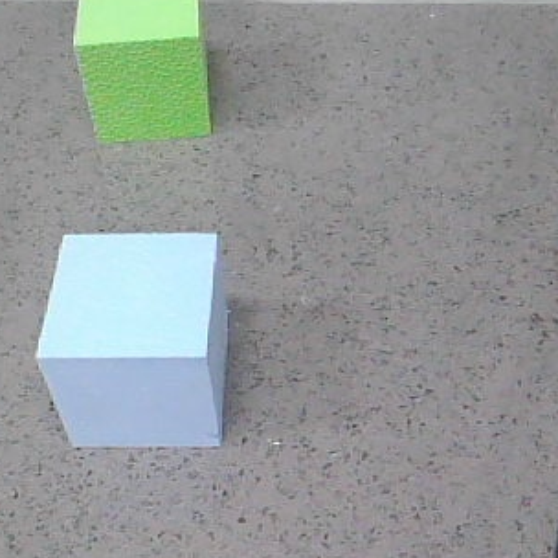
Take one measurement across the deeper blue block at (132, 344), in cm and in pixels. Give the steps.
True span: about 8.3 cm
Edges: (132, 234), (132, 446)
Span in the image = 446 - 234 = 212 px
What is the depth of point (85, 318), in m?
0.32
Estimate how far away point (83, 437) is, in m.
0.35
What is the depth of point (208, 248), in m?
0.34
